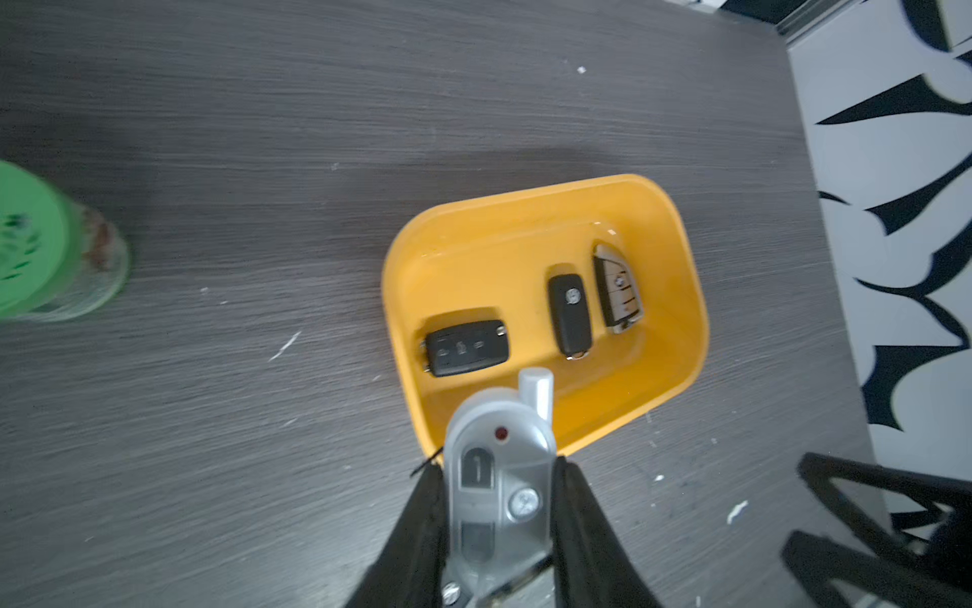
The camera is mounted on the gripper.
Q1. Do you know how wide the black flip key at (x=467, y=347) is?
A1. 3 centimeters

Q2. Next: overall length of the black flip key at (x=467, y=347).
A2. 6 centimeters

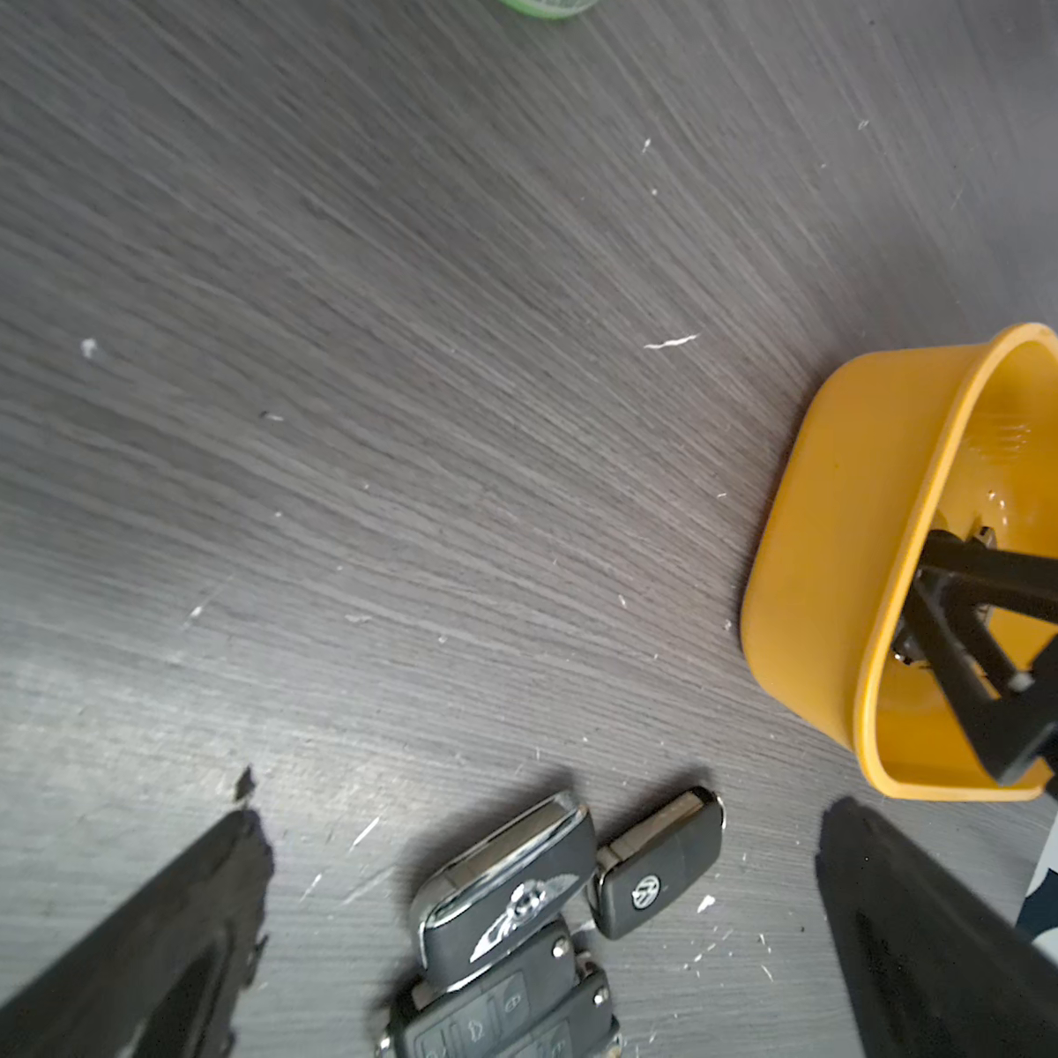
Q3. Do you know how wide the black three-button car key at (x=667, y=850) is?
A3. 3 centimeters

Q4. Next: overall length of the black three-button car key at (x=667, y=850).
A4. 7 centimeters

